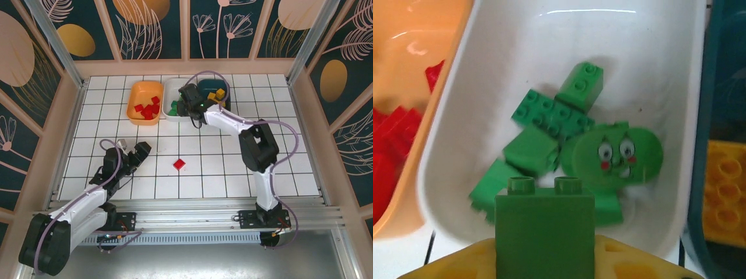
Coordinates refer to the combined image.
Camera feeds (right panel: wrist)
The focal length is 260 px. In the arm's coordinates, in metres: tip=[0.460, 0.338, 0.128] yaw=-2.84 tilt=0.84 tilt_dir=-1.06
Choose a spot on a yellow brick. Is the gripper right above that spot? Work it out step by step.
Yellow brick: pixel (726, 194)
Going straight down, the gripper lands at: (543, 252)
Error right in the picture: about 0.101 m
Error up in the picture: about 0.032 m
Picture right, in the arm's axes = (cos(yaw), sin(yaw)) = (cos(-2.84), sin(-2.84)) = (-0.955, -0.297)
Picture up, in the arm's axes = (-sin(yaw), cos(yaw)) = (0.297, -0.955)
Move = error right * picture right + error up * picture up = 0.101 * (-0.955, -0.297) + 0.032 * (0.297, -0.955) = (-0.087, -0.061) m
New position = tip + move = (0.460, 0.338) + (-0.087, -0.061) = (0.373, 0.277) m
Length of the move = sqrt((-0.087)^2 + (-0.061)^2) = 0.106 m
Lined up (within 0.02 m)? 0.106 >= 0.02, so no
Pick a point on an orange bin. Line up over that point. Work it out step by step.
Orange bin: pixel (438, 84)
Going straight down, the gripper lands at: (543, 252)
Error right in the picture: about -0.085 m
Error up in the picture: about 0.117 m
Picture right, in the arm's axes = (cos(yaw), sin(yaw)) = (cos(-2.84), sin(-2.84)) = (-0.955, -0.297)
Picture up, in the arm's axes = (-sin(yaw), cos(yaw)) = (0.297, -0.955)
Move = error right * picture right + error up * picture up = -0.085 * (-0.955, -0.297) + 0.117 * (0.297, -0.955) = (0.116, -0.086) m
New position = tip + move = (0.460, 0.338) + (0.116, -0.086) = (0.576, 0.252) m
Length of the move = sqrt(0.116^2 + (-0.086)^2) = 0.144 m
Lined up to begin with (within 0.02 m)? 0.144 >= 0.02, so no
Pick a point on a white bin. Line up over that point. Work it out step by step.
White bin: pixel (623, 51)
Going straight down, the gripper lands at: (543, 252)
Error right in the picture: about 0.055 m
Error up in the picture: about 0.168 m
Picture right, in the arm's axes = (cos(yaw), sin(yaw)) = (cos(-2.84), sin(-2.84)) = (-0.955, -0.297)
Picture up, in the arm's axes = (-sin(yaw), cos(yaw)) = (0.297, -0.955)
Move = error right * picture right + error up * picture up = 0.055 * (-0.955, -0.297) + 0.168 * (0.297, -0.955) = (-0.003, -0.177) m
New position = tip + move = (0.460, 0.338) + (-0.003, -0.177) = (0.457, 0.161) m
Length of the move = sqrt((-0.003)^2 + (-0.177)^2) = 0.177 m
Lined up to begin with (within 0.02 m)? 0.177 >= 0.02, so no
